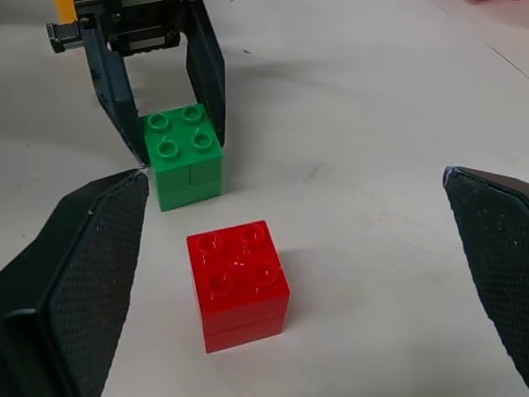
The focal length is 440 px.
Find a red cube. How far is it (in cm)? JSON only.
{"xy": [243, 292], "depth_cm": 14.3}
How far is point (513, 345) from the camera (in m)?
0.076
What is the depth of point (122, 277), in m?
0.082
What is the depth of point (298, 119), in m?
0.252
